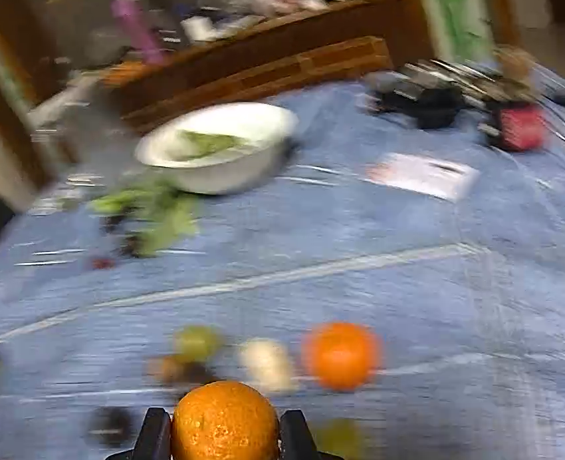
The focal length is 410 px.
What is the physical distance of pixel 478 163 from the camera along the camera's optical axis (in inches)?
12.94

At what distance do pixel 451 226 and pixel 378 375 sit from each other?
12.8 centimetres

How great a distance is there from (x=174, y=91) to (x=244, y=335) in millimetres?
1029

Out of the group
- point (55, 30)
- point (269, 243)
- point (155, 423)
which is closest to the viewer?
point (155, 423)

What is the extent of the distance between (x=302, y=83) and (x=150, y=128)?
478mm

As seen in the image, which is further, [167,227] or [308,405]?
[167,227]

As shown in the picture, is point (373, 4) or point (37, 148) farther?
point (37, 148)

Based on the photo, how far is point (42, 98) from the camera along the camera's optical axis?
1.227 meters

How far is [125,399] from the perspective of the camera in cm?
23.3

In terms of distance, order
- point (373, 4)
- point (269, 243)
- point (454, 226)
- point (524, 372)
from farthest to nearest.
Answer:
point (373, 4) > point (269, 243) > point (454, 226) > point (524, 372)

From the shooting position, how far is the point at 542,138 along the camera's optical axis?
316 mm

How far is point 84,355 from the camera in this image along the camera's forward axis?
0.891 ft

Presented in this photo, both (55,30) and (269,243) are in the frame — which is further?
(55,30)

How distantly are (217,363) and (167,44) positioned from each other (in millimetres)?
1147

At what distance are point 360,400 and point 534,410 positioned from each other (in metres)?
0.090

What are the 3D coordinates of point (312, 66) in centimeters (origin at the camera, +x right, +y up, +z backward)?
(9.1, 43.6, -102.9)

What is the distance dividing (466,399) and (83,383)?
0.822ft

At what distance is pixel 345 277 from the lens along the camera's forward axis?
0.250 m

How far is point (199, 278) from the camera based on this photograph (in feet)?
0.964

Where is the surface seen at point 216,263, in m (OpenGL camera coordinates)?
(-0.050, -0.025, -0.305)

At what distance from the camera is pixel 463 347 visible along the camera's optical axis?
0.193 metres

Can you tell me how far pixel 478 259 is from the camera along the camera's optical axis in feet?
0.740

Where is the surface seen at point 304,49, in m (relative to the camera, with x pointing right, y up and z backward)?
(0.072, 0.479, -1.007)
